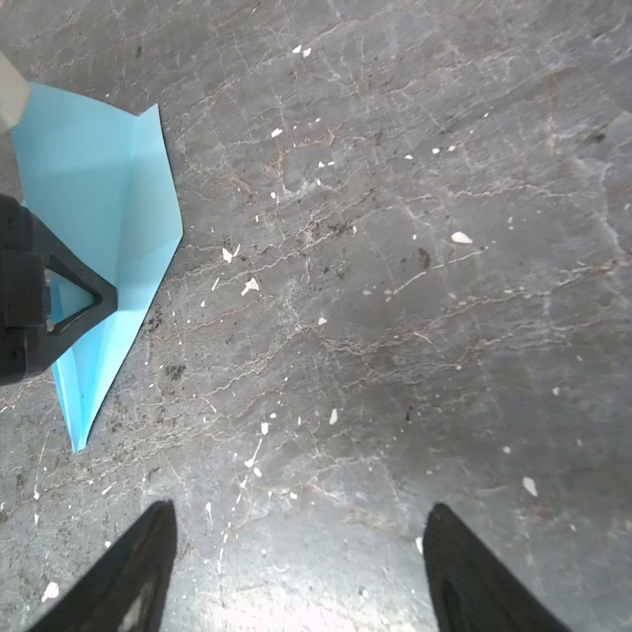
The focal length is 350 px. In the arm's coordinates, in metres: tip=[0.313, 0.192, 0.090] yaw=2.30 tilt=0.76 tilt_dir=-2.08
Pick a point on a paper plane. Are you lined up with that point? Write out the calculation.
Paper plane: pixel (111, 208)
Where the gripper would land if lowered straight down: (346, 471)
Offset right in the image: about -0.146 m
Offset up in the image: about 0.147 m
Image right, in the arm's axes = (cos(yaw), sin(yaw)) = (cos(2.30), sin(2.30)) = (-0.666, 0.746)
Image up, in the arm's axes = (-sin(yaw), cos(yaw)) = (-0.746, -0.666)
Move = offset right * image right + offset up * image up = -0.146 * (-0.666, 0.746) + 0.147 * (-0.746, -0.666) = (-0.012, -0.207) m
Goal = tip + move = (0.313, 0.192) + (-0.012, -0.207) = (0.301, -0.015) m
Distance to move = sqrt((-0.012)^2 + (-0.207)^2) = 0.207 m
Lined up (within 0.02 m)? 0.207 >= 0.02, so no
